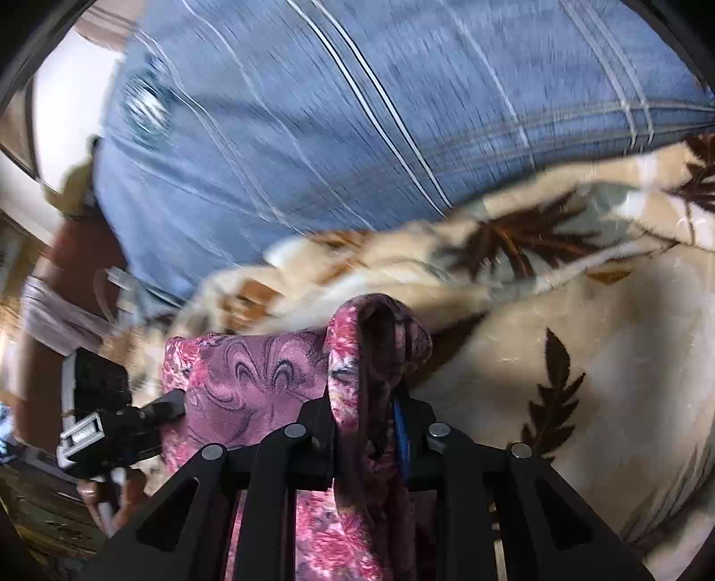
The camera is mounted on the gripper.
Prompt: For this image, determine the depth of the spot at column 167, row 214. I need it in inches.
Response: around 12.9 inches

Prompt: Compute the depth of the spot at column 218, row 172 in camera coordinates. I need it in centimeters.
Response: around 23.9 centimeters

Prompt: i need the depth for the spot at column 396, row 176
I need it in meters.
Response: around 0.180 meters

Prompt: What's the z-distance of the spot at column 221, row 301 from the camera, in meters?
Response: around 0.341 meters

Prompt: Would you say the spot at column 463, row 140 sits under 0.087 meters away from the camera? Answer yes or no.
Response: no

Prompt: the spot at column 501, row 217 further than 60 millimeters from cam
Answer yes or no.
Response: yes

